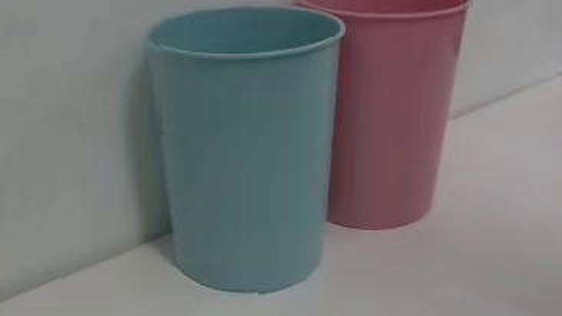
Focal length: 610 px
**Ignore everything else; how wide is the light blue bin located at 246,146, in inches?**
About 6.0 in across.

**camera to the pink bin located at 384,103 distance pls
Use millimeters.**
It's about 568 mm away.

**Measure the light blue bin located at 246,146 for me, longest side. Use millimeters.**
It's about 269 mm long.

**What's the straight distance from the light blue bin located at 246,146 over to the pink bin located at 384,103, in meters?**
About 0.166 m.

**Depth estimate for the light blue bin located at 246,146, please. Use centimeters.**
Around 48.3 cm.

